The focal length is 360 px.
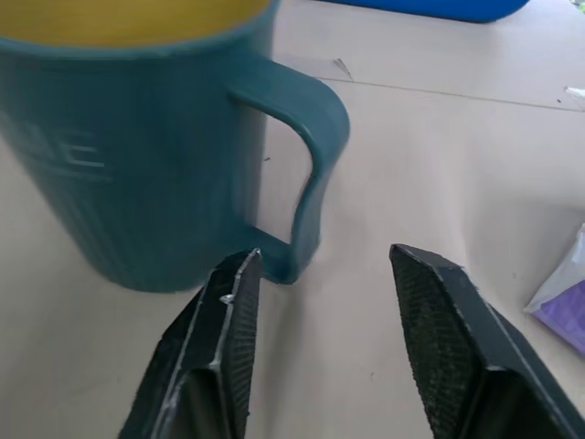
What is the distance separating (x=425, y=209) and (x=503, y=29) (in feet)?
0.876

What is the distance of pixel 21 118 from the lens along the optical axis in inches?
2.94

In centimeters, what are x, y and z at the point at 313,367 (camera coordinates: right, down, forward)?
(0.8, 4.8, 11.6)

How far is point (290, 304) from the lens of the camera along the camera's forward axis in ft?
0.427

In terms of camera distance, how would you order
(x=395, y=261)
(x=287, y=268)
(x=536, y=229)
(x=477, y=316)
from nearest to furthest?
(x=477, y=316), (x=395, y=261), (x=287, y=268), (x=536, y=229)

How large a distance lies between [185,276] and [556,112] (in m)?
0.267

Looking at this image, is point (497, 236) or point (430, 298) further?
point (497, 236)

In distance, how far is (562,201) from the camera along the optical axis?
0.185 meters

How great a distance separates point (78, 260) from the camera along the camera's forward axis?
133 millimetres

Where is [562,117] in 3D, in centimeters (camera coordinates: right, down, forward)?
(18.6, -6.9, 24.1)

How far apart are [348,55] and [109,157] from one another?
0.220 meters

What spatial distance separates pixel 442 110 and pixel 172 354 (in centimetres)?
22.4

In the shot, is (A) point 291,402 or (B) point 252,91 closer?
(B) point 252,91

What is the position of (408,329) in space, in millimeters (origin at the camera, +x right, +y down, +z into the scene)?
(30, 28, 90)

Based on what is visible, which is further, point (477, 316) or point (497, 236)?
point (497, 236)

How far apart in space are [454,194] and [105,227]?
15.6cm

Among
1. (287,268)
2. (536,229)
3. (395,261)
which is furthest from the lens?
(536,229)

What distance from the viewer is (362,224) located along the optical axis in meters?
0.158

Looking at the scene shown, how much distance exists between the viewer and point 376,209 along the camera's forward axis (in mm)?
165

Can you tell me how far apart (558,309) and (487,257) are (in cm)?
3.1

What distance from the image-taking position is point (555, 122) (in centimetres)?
23.6

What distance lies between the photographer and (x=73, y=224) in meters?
0.106

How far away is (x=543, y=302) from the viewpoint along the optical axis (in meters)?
0.140
